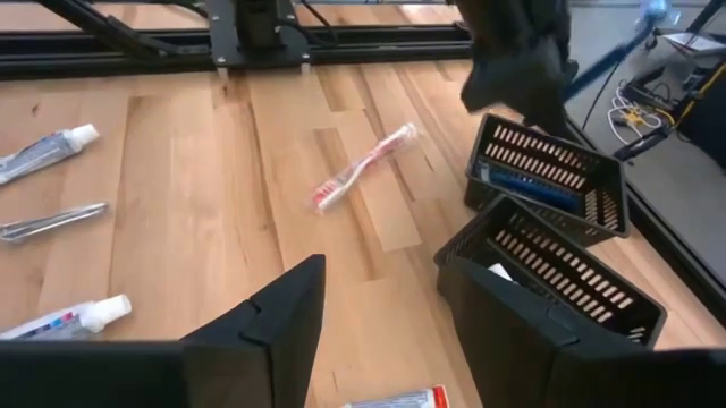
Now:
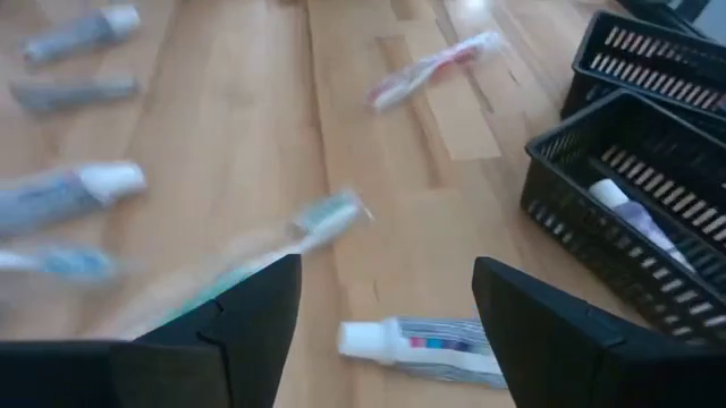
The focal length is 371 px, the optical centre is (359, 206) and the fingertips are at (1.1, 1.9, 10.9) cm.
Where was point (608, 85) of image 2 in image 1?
[493, 189]
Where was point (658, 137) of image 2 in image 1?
[529, 228]
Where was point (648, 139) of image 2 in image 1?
[523, 229]
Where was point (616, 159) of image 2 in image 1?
[505, 240]
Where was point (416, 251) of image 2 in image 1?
[362, 340]
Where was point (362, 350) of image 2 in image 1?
out of view
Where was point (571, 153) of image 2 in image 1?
[474, 240]
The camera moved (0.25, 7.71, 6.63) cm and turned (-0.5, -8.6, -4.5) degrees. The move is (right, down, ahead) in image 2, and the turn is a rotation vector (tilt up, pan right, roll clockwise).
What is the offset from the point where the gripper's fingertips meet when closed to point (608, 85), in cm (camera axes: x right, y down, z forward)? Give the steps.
Match in image 1: (493, 189)
Lens distortion: small
With the camera's turn undone = (493, 189) rotated by (0.5, 8.6, 4.5) degrees = (561, 198)
Shift in y = 198 - 85 = 113 px
Pixels from centre = 198 - 206 = -8 px
Depth = (focal length * move down - pixels from centre * move ahead) / shift = (371 * 7.71 - (-8) * 6.63) / 113 = (2860.41 - (-53.04)) / 113 = 2913.45 / 113 = 25.8 cm
Right of the camera ~ 17.6 cm
Down from the camera ~ -8.5 cm
From the fingertips = (right, down, depth) - fingertips = (17.6, -8.5, 25.8) - (1.1, 1.9, 10.9) = (16.5, -10.4, 14.9) cm
Between the fingers? no
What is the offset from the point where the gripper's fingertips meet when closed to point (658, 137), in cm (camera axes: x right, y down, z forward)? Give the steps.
Match in image 1: (529, 228)
Lens distortion: small
With the camera's turn undone = (529, 228) rotated by (0.5, 8.6, 4.5) degrees = (599, 243)
Shift in y = 243 - 137 = 106 px
Pixels from centre = 243 - 206 = 37 px
Depth = (focal length * move down - pixels from centre * move ahead) / shift = (371 * 7.71 - 37 * 6.63) / 106 = (2860.41 - 245.31) / 106 = 2615.1 / 106 = 24.7 cm
Right of the camera ~ 20.2 cm
Down from the camera ~ -4.6 cm
From the fingertips = (right, down, depth) - fingertips = (20.2, -4.6, 24.7) - (1.1, 1.9, 10.9) = (19.1, -6.5, 13.8) cm
Between the fingers? no
